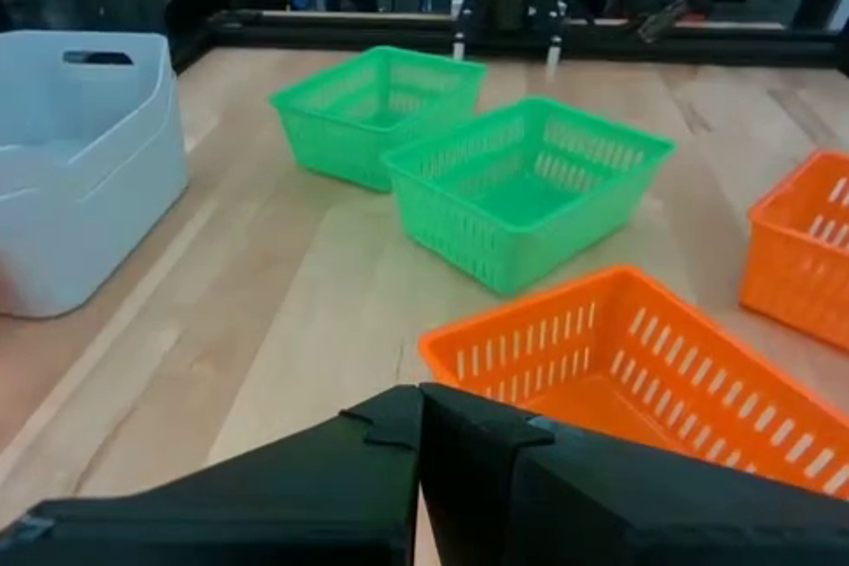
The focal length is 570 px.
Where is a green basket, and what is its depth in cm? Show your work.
Position in the image: (393, 95)
Edge pixels: (296, 158), (485, 71)
Size in the image = sqrt((485 - 296)^2 + (158 - 71)^2) = 208 px
Real size: about 17.5 cm
Distance from the camera = focal length * real size / size in the image = 570 * 17.5 / 208 = 48.0 cm
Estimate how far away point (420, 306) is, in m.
0.347
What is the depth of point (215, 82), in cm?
65.2
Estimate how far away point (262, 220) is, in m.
0.420
